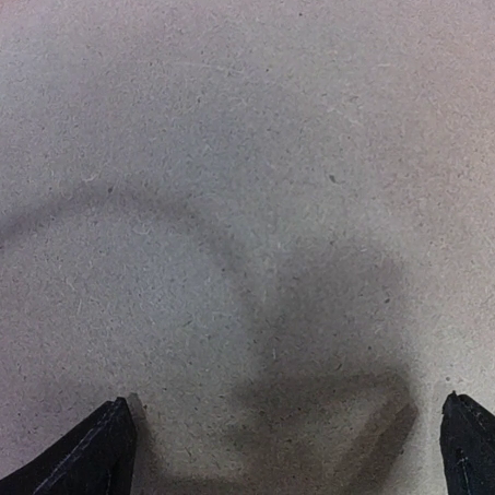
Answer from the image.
(1) Robot, how far up or down in your own frame do you need to shift to line up with the backing board at (280,189)?
Solution: up 1.9 inches
(2) Advance the TCP 2.3 inches along its approach direction: would it remain short of the backing board at (280,189)? Return a boolean.
Solution: false
